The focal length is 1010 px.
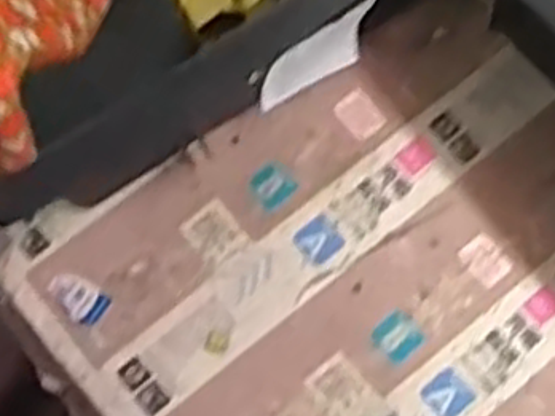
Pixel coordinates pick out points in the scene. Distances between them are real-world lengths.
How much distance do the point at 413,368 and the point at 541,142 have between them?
129 millimetres

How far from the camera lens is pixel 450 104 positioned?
0.499 m

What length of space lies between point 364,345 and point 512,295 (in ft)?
0.245

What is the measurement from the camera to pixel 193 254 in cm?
49.2

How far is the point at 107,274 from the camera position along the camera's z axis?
494 mm

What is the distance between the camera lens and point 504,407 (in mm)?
464

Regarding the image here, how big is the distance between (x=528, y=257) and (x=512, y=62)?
0.328ft

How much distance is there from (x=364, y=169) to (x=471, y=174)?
0.053 metres

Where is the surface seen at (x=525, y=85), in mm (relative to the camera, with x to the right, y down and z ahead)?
(125, -62, 498)

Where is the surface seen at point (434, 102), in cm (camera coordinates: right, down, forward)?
(7.9, -5.3, 50.0)

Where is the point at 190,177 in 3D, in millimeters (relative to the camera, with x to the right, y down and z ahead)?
(-41, -15, 498)

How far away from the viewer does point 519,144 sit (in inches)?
19.35

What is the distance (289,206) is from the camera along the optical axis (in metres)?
0.494

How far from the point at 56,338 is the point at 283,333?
106 mm

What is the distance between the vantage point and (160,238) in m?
0.496

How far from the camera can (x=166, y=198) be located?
0.499m

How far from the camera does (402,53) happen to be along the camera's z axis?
50.7 cm

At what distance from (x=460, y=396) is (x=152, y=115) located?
18.9 cm
